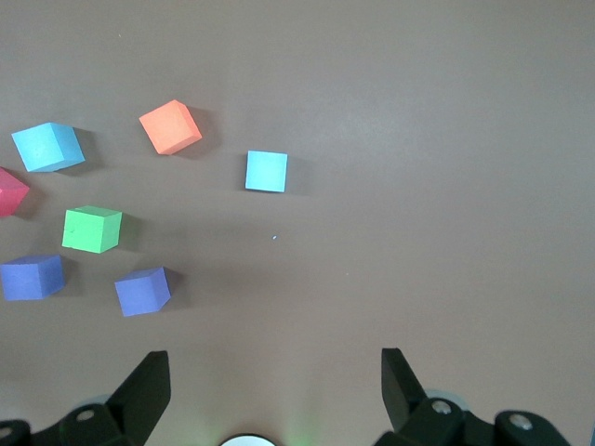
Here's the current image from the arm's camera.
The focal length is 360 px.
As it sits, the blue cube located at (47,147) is 5.9 cm tall.
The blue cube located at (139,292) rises 6.5 cm from the work surface.
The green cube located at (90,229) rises 6.2 cm from the work surface.
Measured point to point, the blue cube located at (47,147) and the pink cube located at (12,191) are 10.7 cm apart.
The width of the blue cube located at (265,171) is 5.9 cm.
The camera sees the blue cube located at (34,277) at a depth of 56.8 cm.
